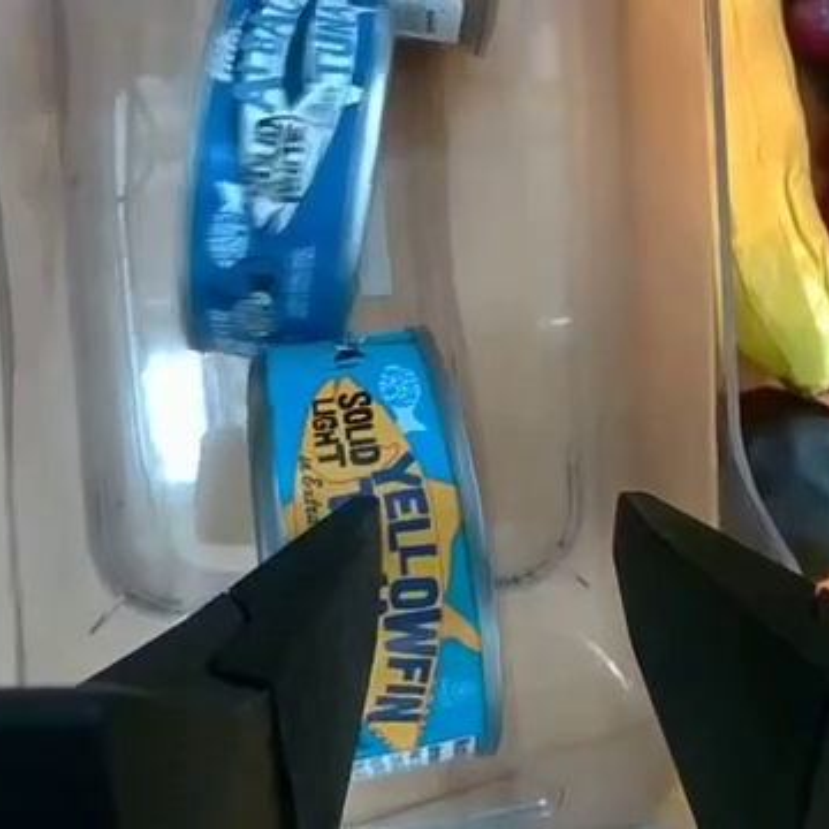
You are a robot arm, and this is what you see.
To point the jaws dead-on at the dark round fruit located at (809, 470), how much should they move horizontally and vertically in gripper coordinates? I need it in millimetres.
Right 83 mm, down 25 mm.

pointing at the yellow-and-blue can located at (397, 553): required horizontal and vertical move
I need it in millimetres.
Left 17 mm, down 2 mm.

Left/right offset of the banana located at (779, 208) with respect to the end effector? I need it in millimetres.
Right 78 mm.

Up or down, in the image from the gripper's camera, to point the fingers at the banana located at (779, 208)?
Up.

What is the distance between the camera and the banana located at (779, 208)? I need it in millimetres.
Approx. 194 mm.

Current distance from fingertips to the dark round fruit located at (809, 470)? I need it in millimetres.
Approx. 115 mm.

